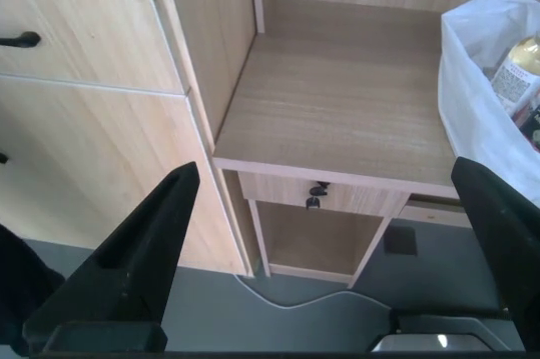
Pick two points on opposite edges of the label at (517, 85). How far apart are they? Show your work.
Actual size ≈ 5.7 cm
Edge pixels: (499, 69), (530, 97)
Size in pixels = sqrt((530 - 499)^2 + (97 - 69)^2) = 42 px
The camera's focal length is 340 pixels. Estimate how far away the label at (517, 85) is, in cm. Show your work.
Depth = focal length * actual size / size in pixels = 340 * 5.7 / 42 = 46.1 cm
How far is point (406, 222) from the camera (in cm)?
121.2
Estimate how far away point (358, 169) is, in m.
0.488
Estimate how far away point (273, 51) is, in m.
0.635
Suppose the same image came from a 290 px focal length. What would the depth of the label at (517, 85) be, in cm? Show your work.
Depth = focal length * actual size / size in pixels = 290 * 5.7 / 42 = 39.4 cm
